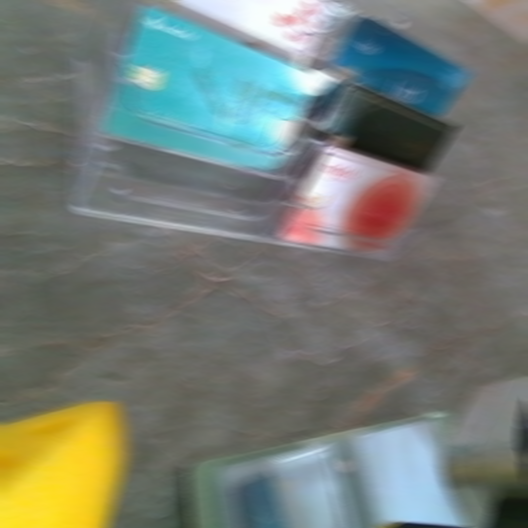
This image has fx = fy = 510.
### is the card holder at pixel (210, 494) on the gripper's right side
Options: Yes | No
No

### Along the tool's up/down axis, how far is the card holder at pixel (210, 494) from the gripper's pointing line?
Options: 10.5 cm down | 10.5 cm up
10.5 cm down

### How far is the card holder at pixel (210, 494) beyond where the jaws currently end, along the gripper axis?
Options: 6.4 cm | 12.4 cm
6.4 cm

